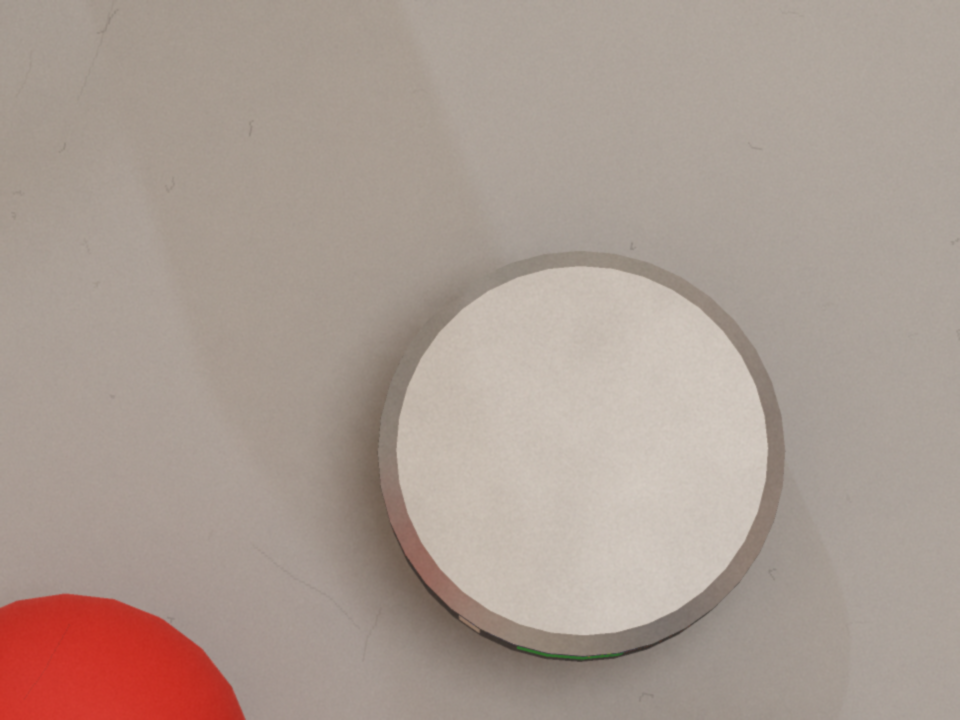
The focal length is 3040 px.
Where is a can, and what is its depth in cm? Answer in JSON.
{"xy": [580, 455], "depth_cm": 62.9}
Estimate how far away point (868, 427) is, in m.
0.67
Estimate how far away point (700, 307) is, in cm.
63.4
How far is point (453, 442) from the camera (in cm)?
63.0
